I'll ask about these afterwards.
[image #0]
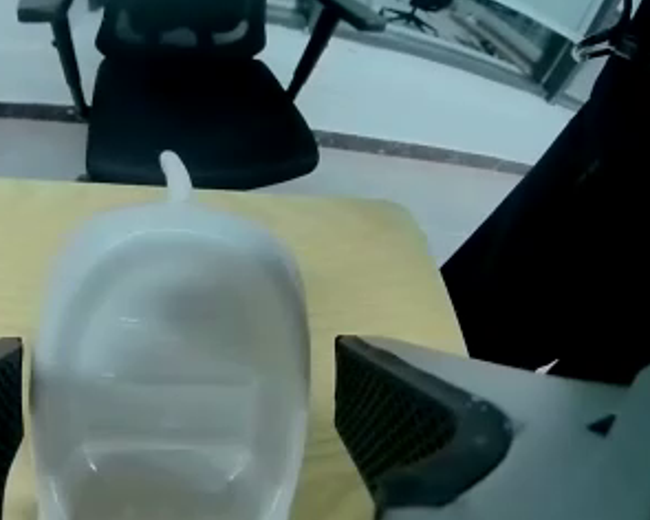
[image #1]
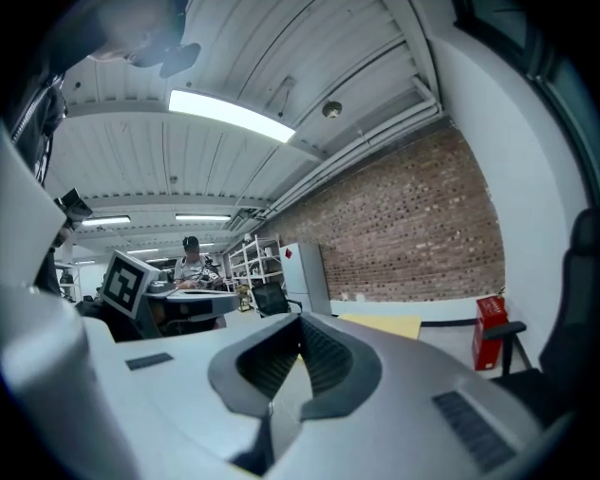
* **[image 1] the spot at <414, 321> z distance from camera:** 65 cm
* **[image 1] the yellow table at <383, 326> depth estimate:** 72 cm
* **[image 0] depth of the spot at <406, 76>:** 139 cm
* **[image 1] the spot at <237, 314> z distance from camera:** 376 cm
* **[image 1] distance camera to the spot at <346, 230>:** 226 cm
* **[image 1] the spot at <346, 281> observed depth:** 230 cm
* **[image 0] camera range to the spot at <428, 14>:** 132 cm
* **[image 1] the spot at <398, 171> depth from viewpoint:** 159 cm
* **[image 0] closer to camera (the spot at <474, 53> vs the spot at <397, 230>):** The spot at <397, 230>
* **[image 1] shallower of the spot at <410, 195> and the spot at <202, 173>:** The spot at <410, 195>
